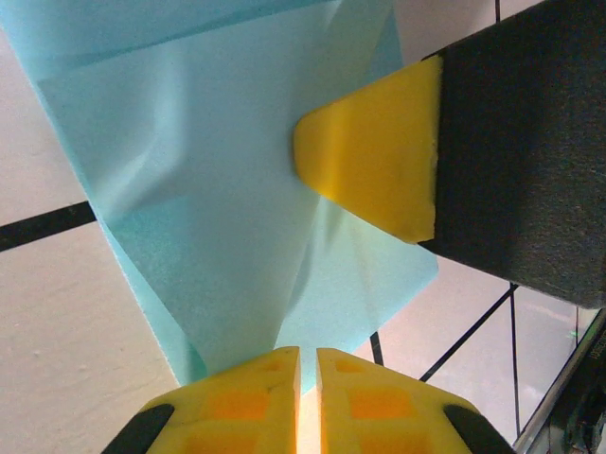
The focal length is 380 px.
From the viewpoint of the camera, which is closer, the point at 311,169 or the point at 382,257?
the point at 311,169

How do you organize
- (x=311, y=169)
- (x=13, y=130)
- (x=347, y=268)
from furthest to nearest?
(x=347, y=268) → (x=311, y=169) → (x=13, y=130)

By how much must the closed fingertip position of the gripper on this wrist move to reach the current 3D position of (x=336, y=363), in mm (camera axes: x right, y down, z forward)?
(6, -5, -13)

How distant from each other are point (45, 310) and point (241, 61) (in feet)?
0.21

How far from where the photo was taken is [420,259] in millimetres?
136

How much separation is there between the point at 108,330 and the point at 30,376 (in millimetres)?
14

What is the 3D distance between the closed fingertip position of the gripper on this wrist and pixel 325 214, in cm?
4.0

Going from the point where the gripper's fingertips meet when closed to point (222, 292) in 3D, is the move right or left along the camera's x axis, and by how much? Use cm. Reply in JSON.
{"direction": "left", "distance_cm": 2.0}

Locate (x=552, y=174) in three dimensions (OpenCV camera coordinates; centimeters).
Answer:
(4.1, -0.9, 6.1)

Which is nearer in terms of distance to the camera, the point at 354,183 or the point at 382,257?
the point at 354,183

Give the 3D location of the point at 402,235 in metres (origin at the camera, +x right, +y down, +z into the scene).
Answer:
(0.020, 0.001, 0.073)

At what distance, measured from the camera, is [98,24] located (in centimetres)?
6.6

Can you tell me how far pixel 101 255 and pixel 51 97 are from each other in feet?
0.09

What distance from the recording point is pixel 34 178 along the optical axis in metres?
0.06

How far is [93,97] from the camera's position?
0.07 metres

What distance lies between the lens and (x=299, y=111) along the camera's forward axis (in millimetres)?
95

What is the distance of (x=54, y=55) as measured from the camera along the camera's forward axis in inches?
2.45

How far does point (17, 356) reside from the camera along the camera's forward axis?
2.52 inches

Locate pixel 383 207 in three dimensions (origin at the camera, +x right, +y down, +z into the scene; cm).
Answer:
(1.6, -0.4, 7.5)

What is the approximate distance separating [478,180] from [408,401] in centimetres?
4.2

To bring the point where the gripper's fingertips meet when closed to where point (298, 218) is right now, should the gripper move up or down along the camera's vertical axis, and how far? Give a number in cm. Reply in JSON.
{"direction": "up", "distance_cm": 3.7}

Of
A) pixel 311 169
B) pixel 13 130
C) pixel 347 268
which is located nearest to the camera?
pixel 13 130

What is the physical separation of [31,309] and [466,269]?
14.9cm

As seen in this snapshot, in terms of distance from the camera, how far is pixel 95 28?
0.07 metres

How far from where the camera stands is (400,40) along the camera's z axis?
0.379 ft

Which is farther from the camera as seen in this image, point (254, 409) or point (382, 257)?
point (382, 257)

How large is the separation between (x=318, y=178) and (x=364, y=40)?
0.05 m
